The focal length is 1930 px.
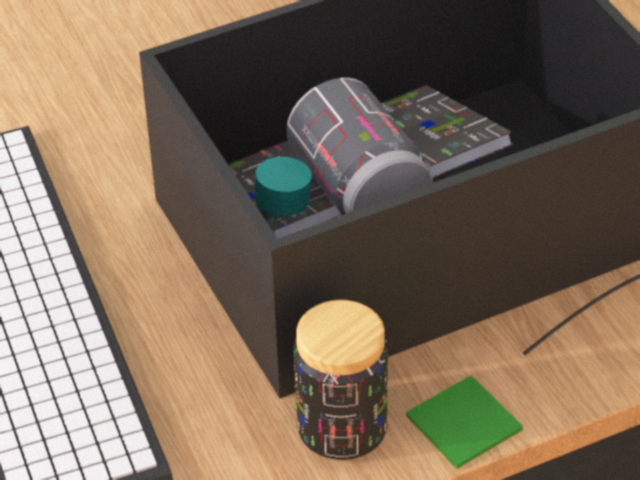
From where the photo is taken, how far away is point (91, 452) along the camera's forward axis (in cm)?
149.3

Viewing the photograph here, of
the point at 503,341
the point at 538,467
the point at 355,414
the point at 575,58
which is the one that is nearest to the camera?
the point at 355,414

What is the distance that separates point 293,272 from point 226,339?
0.16 metres

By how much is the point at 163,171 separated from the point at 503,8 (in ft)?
1.14

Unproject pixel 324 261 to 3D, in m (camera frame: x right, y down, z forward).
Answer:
(0.003, 0.016, 1.464)

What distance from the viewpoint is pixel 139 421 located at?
1518 mm

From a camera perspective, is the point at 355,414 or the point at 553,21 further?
the point at 553,21

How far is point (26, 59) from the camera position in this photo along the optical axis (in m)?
1.86

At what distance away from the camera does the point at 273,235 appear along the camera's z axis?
144.0cm

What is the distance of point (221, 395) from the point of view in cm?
155.3

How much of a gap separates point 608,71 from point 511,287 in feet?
0.70

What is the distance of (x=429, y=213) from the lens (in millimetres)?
1484

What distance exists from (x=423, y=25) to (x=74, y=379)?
449mm

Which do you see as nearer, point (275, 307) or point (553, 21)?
point (275, 307)

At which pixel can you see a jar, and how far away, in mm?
[354, 146], 1510 mm

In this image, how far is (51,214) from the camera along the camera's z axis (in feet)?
5.52

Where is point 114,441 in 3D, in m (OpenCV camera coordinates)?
(-0.160, 0.157, 1.500)

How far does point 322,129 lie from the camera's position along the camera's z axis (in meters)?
1.54
